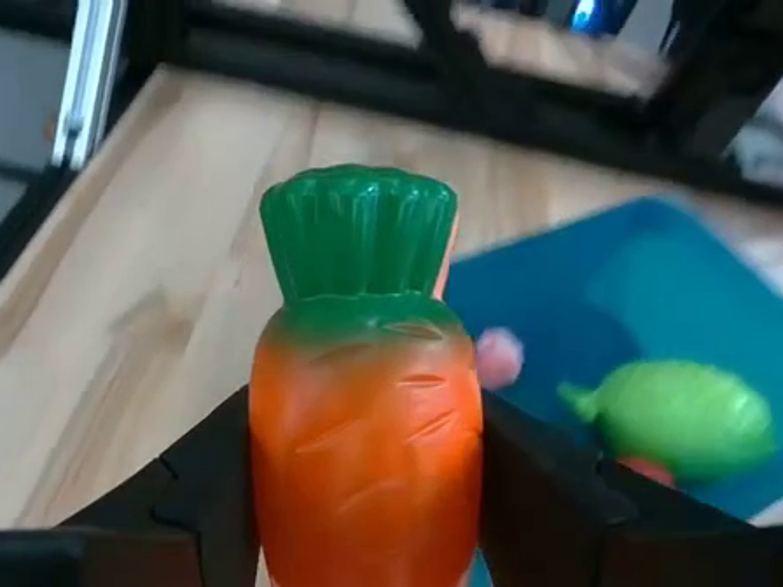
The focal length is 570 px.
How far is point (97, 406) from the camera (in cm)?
23.9
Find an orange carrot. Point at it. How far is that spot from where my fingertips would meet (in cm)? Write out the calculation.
Where the fingertips would meet: pixel (374, 408), depth ≈ 10.9 cm
Orange carrot: pixel (362, 420), depth ≈ 7.8 cm
Ahead = object depth − fingertip depth = 7.8 − 10.9 = -3.1 cm
Right of the fingertips ≈ -0.5 cm
Down from the fingertips ≈ -0.4 cm
Distance = √(ahead² + right² + down²) = √((-3.1)² + (-0.5)² + (-0.4)²) = 3.2 cm
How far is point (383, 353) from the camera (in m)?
0.081
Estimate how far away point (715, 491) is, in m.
0.223
